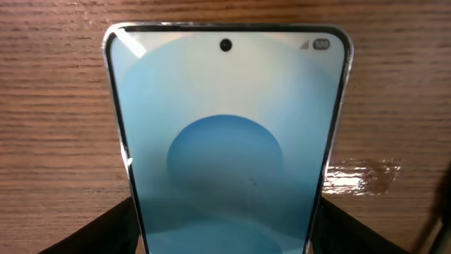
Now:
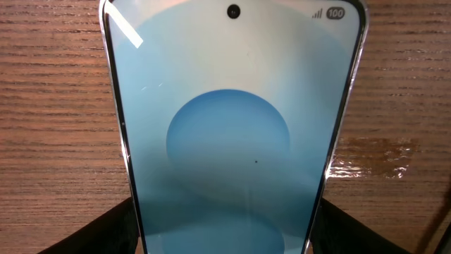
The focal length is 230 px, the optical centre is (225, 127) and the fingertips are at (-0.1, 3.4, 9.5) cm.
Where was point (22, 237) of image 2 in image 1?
[26, 252]
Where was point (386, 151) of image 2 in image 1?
[371, 170]
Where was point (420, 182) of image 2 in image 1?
[405, 198]
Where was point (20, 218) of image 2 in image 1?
[23, 235]
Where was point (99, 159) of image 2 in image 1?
[97, 180]
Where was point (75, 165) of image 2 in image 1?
[75, 186]
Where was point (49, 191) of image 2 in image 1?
[51, 210]
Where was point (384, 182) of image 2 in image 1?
[371, 199]
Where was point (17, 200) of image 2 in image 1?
[22, 218]
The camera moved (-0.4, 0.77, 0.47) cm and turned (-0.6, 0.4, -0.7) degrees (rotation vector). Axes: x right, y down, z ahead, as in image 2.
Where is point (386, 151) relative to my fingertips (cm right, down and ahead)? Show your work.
In image 1: (371, 170)
Lens distortion: small
Corrected for the turn = (371, 170) rotated by (0.6, -0.4, 0.7) degrees = (368, 169)
Shift in x = 368 − 386 = -18 px
Pixels from centre = 368 − 225 = 143 px
Depth = (focal length × move right − pixels from centre × move ahead) ÷ shift = (230 × (-0.4) − 143 × 0.47) ÷ (-18) = (-92 − 67.21) ÷ (-18) = -159.21 ÷ (-18) = 8.8 cm
Right of the camera = (x − centre x) × depth ÷ focal length = (386 − 225) × 8.8 ÷ 230 = 6.2 cm
Down from the camera = (y − centre y) × depth ÷ focal length = (151 − 127) × 8.8 ÷ 230 = 0.9 cm
Offset = (right, down, depth) − fingertips = (6.2, 0.9, 8.8) − (-0.1, 3.4, 9.5) = (6.3, -2.5, -0.7) cm
Between the fingers? no
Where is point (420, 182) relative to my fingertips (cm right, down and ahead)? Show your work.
In image 1: (405, 198)
Lens distortion: small
Corrected for the turn = (405, 198) rotated by (0.6, -0.4, 0.7) degrees = (401, 197)
Shift in x = 401 − 420 = -19 px
Pixels from centre = 401 − 225 = 176 px
Depth = (focal length × move right − pixels from centre × move ahead) ÷ shift = (230 × (-0.4) − 176 × 0.47) ÷ (-19) = (-92 − 82.72) ÷ (-19) = -174.72 ÷ (-19) = 9.2 cm
Right of the camera = (x − centre x) × depth ÷ focal length = (420 − 225) × 9.2 ÷ 230 = 7.8 cm
Down from the camera = (y − centre y) × depth ÷ focal length = (182 − 127) × 9.2 ÷ 230 = 2.2 cm
Offset = (right, down, depth) − fingertips = (7.8, 2.2, 9.2) − (-0.1, 3.4, 9.5) = (7.9, -1.2, -0.3) cm
Between the fingers? no
